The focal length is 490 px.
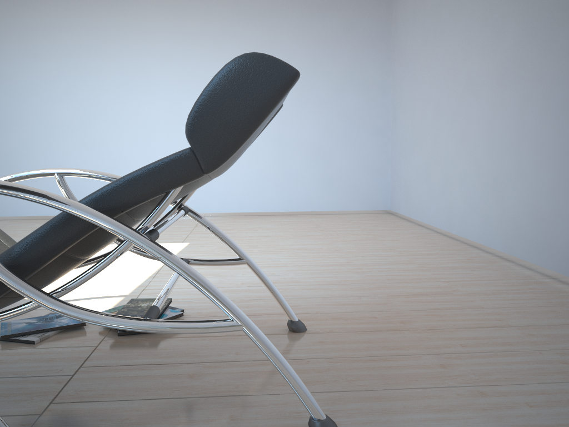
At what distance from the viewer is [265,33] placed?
5831 millimetres

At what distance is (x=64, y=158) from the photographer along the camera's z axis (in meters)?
5.84

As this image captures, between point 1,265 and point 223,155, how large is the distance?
0.58 metres

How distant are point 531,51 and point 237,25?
3.68 meters

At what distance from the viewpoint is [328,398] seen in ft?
4.73

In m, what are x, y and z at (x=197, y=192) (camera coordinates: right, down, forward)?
(-1.06, -0.25, 5.98)

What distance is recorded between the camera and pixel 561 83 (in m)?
2.72

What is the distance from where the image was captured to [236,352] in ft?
5.88

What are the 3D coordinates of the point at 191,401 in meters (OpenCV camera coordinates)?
(-0.27, 0.55, 1.43)

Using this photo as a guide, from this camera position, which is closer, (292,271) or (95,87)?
(292,271)

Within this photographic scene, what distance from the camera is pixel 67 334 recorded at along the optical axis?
1.99 metres

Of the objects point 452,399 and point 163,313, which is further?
point 163,313

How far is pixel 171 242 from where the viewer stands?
4156 millimetres

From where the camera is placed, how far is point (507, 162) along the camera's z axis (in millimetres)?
3307

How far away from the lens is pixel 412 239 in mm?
4177

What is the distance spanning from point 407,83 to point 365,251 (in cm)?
254

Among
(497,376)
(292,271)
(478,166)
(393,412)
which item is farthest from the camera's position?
(478,166)

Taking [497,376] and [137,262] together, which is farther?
[137,262]

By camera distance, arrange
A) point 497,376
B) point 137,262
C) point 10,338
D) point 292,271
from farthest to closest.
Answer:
point 137,262
point 292,271
point 10,338
point 497,376

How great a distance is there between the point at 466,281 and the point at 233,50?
4.16m

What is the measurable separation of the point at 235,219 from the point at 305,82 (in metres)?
1.85

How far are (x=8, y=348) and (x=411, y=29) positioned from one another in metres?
4.80

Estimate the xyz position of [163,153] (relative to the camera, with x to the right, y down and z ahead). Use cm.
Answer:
(-145, -72, 591)
